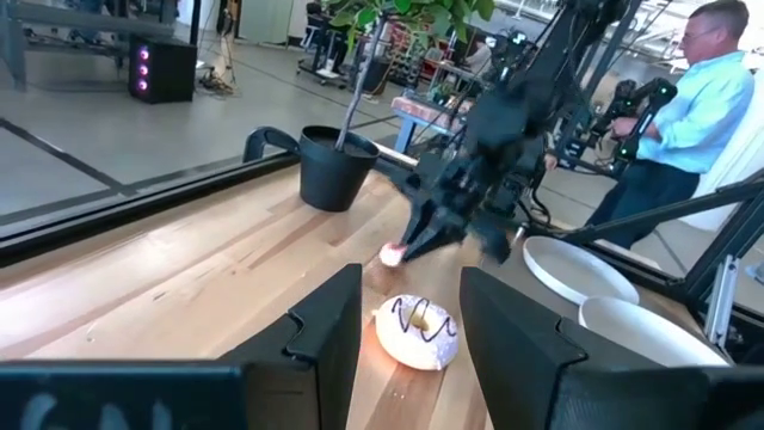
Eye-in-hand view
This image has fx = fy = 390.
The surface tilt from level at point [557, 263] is 1°.
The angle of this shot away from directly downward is 66°.
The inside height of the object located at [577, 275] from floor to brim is 1.4 centimetres.
